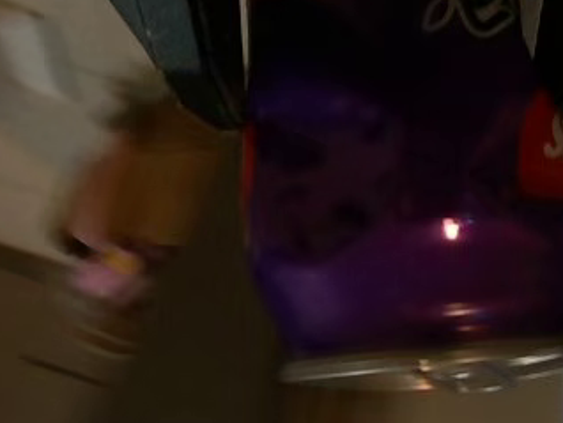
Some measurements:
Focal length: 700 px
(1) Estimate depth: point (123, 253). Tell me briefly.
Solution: I'd say 38.4 inches.
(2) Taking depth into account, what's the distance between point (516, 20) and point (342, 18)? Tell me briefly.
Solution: Straight line: 0.8 inches.
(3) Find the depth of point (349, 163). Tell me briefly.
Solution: Close to 3.0 inches.
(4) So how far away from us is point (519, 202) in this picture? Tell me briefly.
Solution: Depth: 2.9 inches.
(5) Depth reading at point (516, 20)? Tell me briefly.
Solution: 3.1 inches from the camera.
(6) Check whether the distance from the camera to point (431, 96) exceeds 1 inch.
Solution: yes
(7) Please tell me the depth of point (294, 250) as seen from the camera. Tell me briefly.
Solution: Roughly 3.0 inches.
